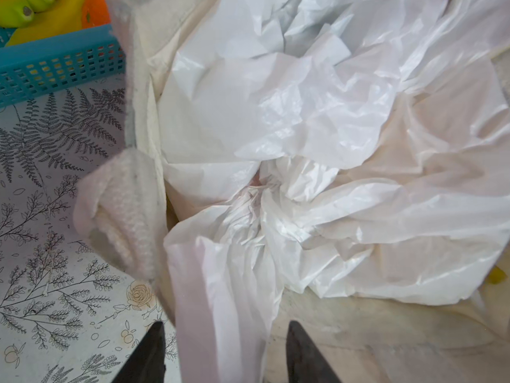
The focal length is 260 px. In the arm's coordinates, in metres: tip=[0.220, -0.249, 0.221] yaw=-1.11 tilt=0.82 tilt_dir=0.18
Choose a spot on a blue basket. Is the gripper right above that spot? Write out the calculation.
Blue basket: pixel (62, 54)
Spot straight below the gripper: (169, 296)
Error right in the image ≈ -0.108 m
Error up in the image ≈ 0.185 m
Image right, in the arm's axes = (cos(yaw), sin(yaw)) = (cos(-1.11), sin(-1.11)) = (0.445, -0.896)
Image up, in the arm's axes = (-sin(yaw), cos(yaw)) = (0.896, 0.445)
Move = error right × image right + error up × image up = -0.108 × (0.445, -0.896) + 0.185 × (0.896, 0.445) = (0.118, 0.179) m
Target = tip + move = (0.220, -0.249) + (0.118, 0.179) = (0.338, -0.070) m
Length of the move = √(0.118² + 0.179²) = 0.214 m
Lined up (within 0.02 m)? 0.214 ≥ 0.02, so no
